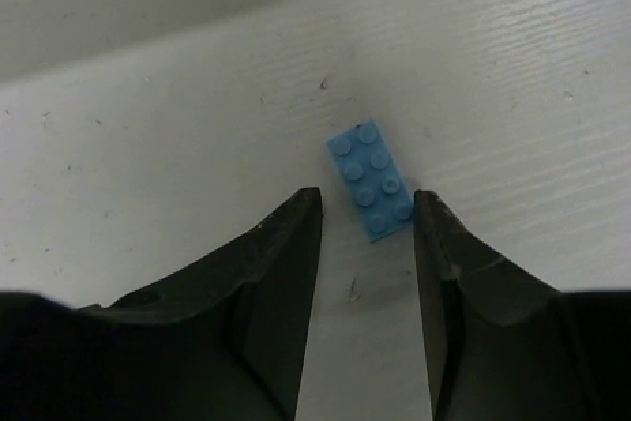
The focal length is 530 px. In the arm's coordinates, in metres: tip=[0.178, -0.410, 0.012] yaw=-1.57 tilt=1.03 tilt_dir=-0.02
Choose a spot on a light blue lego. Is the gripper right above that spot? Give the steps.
Light blue lego: at (372, 183)
Going straight down, the gripper lands at: (373, 198)
Offset right in the image ≈ 0.000 m
Offset up in the image ≈ 0.004 m
Image right, in the arm's axes = (cos(yaw), sin(yaw)) = (cos(-1.57), sin(-1.57)) = (0.001, -1.000)
Image up, in the arm's axes = (-sin(yaw), cos(yaw)) = (1.000, 0.001)
Move = offset right · image right + offset up · image up = 0.000 · (0.001, -1.000) + 0.004 · (1.000, 0.001) = (0.004, 0.000) m
Target = tip + move = (0.178, -0.410) + (0.004, 0.000) = (0.182, -0.410) m
Length of the move = √(0.004² + 0.000²) = 0.004 m
Lined up (within 0.02 m)? 0.004 < 0.02, so yes
